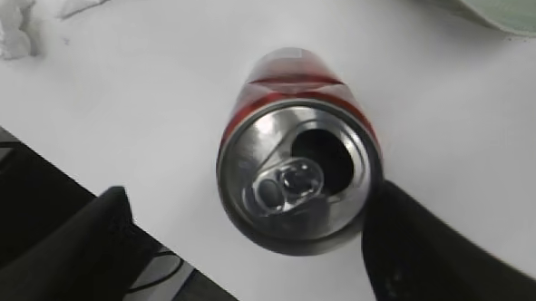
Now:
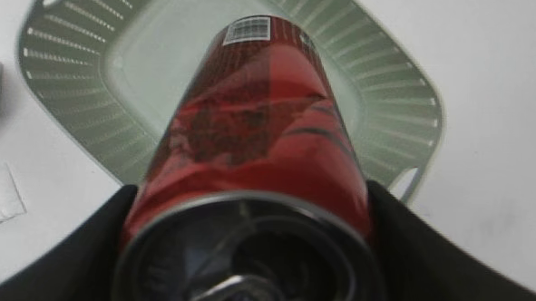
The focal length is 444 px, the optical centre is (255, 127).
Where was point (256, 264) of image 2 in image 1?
moved
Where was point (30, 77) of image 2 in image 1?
out of view
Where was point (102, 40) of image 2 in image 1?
out of view
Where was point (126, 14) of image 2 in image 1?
out of view
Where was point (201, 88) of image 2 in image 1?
moved
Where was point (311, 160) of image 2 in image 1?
moved
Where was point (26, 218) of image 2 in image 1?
out of view
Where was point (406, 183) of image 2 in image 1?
out of view
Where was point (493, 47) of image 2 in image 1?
out of view
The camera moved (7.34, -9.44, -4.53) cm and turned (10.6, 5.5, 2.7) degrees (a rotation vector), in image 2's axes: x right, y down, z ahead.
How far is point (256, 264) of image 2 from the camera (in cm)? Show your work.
Same point in image 1: it moved, so can't triangulate
Depth ≈ 8.0 cm
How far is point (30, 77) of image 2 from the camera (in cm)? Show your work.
Same point in image 1: out of view, so can't triangulate
Depth ≈ 23.6 cm
